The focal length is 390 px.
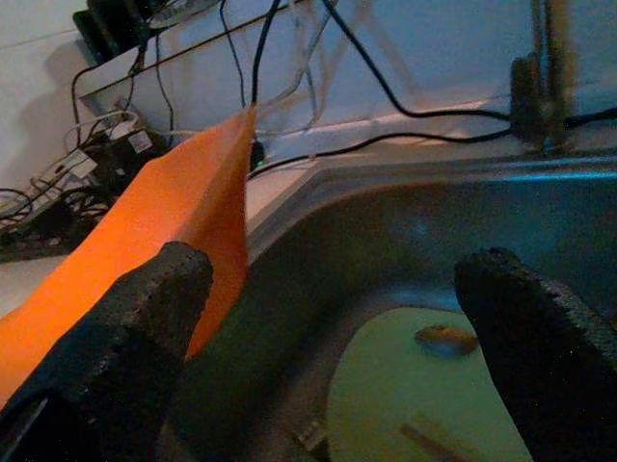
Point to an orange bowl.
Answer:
[182, 213]

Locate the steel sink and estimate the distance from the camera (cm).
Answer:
(405, 231), 44.2 cm

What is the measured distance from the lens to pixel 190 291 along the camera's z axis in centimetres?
8.9

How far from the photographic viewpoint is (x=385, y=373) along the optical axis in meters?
0.410

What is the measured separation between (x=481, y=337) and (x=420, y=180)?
0.340 m

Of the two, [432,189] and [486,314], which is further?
[432,189]

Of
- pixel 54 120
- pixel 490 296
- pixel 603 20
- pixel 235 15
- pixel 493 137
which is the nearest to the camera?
pixel 490 296

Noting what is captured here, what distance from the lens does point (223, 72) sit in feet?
1.922

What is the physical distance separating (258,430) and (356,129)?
38.7 cm

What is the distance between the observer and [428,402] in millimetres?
366

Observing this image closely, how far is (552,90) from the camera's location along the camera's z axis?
32.8cm

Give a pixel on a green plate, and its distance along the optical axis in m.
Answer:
[385,414], 0.373 m

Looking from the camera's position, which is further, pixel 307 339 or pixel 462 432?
pixel 307 339

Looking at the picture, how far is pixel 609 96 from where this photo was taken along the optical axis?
358 mm

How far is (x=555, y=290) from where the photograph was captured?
0.241 ft

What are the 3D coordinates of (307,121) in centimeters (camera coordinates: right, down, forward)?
(-0.4, -15.6, 57.0)

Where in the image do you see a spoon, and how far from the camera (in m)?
(443,338), 0.418 m

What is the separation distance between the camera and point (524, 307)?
0.252 feet

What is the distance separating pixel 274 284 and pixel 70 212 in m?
0.428

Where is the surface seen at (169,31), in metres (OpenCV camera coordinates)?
(-0.217, -0.300, 0.586)

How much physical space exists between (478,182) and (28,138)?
88.7 cm
